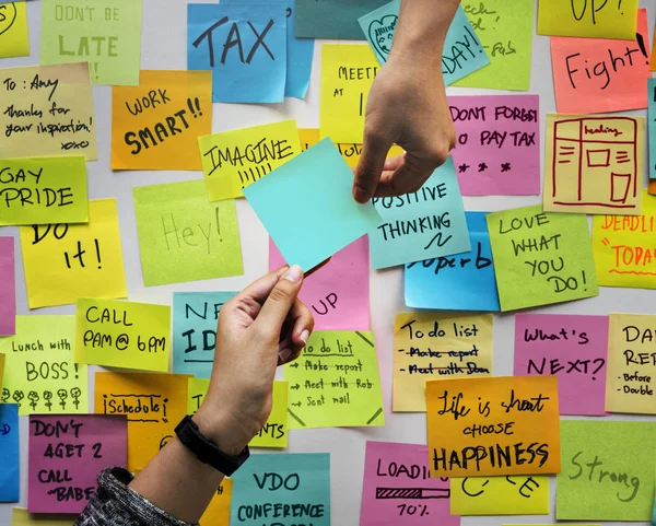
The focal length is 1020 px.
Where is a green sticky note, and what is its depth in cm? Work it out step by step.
Location: (541, 257)
Edge pixels: (488, 228), (598, 288)
Apparent span = sqrt((598 - 488)^2 + (288 - 228)^2) = 125 px
Physical span ≈ 10.0 cm
Depth = focal length * physical span / apparent span = 1020 * 10.0 / 125 = 81.6 cm
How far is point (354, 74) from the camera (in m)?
0.796
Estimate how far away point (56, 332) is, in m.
0.814
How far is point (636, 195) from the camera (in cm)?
80.8
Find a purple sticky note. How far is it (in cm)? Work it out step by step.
Location: (565, 357)
Edge pixels: (528, 314), (606, 413)
Apparent span = sqrt((606 - 528)^2 + (413 - 314)^2) = 126 px
Physical span ≈ 10.2 cm
Depth = focal length * physical span / apparent span = 1020 * 10.2 / 126 = 82.6 cm
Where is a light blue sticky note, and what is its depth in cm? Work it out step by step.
Location: (312, 206)
Edge pixels: (279, 167), (344, 246)
Apparent span = sqrt((344 - 279)^2 + (246 - 167)^2) = 102 px
Physical span ≈ 7.1 cm
Depth = focal length * physical span / apparent span = 1020 * 7.1 / 102 = 71.0 cm
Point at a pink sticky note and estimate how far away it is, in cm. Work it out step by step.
Location: (601, 72)
Edge pixels: (554, 85), (648, 59)
Apparent span = sqrt((648 - 554)^2 + (85 - 59)^2) = 98 px
Physical span ≈ 7.7 cm
Depth = focal length * physical span / apparent span = 1020 * 7.7 / 98 = 80.1 cm
